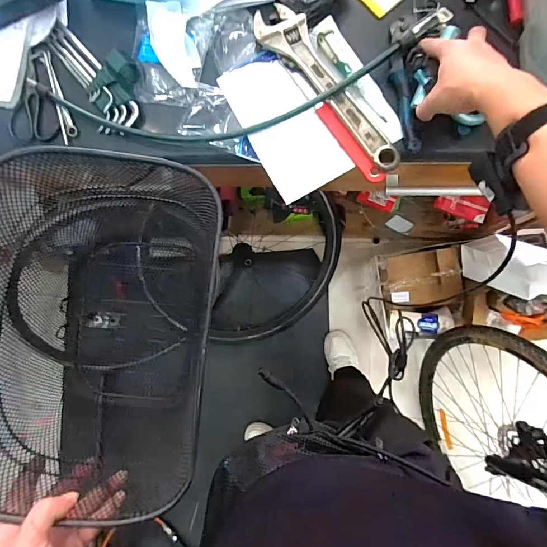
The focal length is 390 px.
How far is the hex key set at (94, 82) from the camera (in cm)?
59.8
